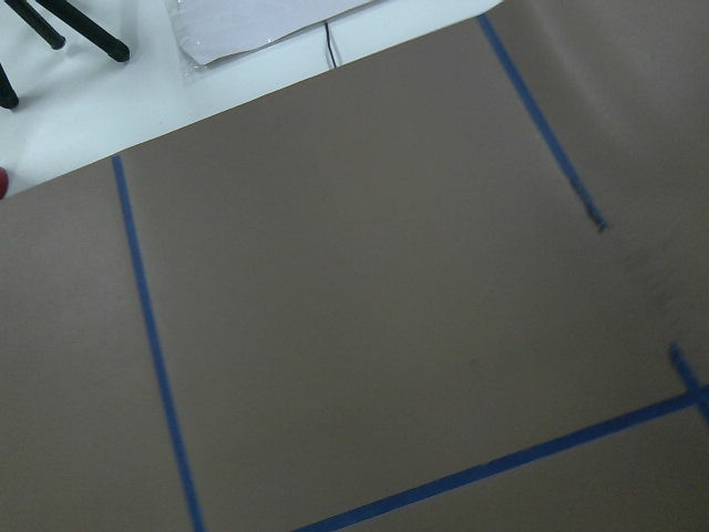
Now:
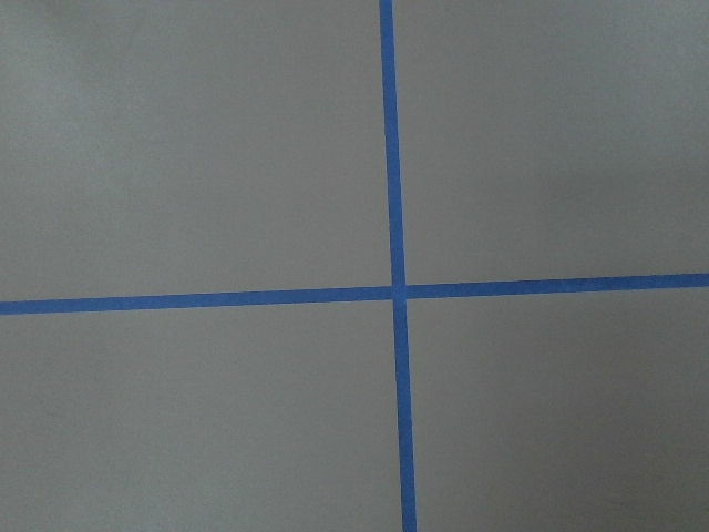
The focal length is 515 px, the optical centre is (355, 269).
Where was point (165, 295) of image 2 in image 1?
out of view
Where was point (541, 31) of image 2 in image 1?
[273, 296]
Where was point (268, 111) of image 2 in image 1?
[72, 427]
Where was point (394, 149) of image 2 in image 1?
[176, 431]
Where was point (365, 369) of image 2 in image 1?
out of view
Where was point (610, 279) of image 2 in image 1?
[382, 501]
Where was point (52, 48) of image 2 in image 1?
out of view
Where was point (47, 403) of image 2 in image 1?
out of view
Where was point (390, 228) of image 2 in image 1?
[185, 506]
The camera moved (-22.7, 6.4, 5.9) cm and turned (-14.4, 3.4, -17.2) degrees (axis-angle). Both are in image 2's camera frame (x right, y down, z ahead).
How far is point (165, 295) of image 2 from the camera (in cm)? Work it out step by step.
Match in image 1: out of view, so can't triangulate
Estimated depth: about 39.1 cm
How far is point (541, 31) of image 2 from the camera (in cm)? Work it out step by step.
Match in image 1: (273, 296)
Lens distortion: small
Without the rotation = (273, 296) rotated by (14.4, -3.4, 17.2) degrees = (255, 135)
Shift in x = 255 - 541 = -286 px
Pixels from centre = 255 - 355 = -100 px
Depth = (focal length * move right - pixels from centre * move ahead) / shift = (515 * (-22.7) - (-100) * 5.9) / (-286) = (-11690.5 - (-590)) / (-286) = -11100.5 / (-286) = 38.8 cm
